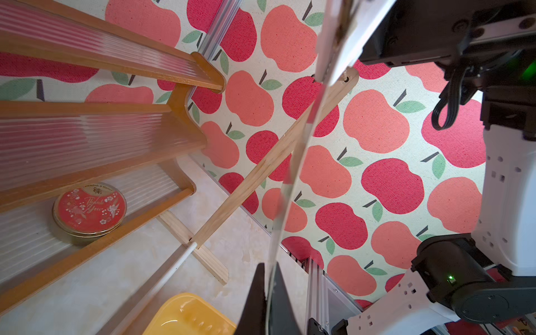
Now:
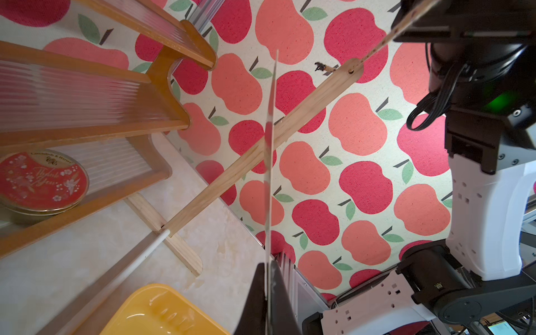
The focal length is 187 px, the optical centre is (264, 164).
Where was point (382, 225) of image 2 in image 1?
[416, 225]
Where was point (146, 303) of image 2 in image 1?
[178, 310]
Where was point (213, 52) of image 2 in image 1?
[222, 75]
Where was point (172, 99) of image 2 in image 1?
[190, 123]
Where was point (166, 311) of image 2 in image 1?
[196, 318]
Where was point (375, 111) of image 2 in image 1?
[393, 106]
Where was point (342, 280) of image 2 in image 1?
[377, 286]
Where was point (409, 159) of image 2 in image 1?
[438, 152]
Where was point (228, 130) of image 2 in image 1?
[245, 143]
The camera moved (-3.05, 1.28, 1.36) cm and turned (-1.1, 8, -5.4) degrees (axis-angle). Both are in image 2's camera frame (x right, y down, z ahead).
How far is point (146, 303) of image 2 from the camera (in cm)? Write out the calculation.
In image 1: (178, 310)
Lens distortion: small, but non-square pixels can throw off triangulation
Depth by eye ~ 28.3 cm
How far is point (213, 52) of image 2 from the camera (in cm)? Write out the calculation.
In image 1: (222, 75)
Lens distortion: small, but non-square pixels can throw off triangulation
Depth by eye ~ 38.8 cm
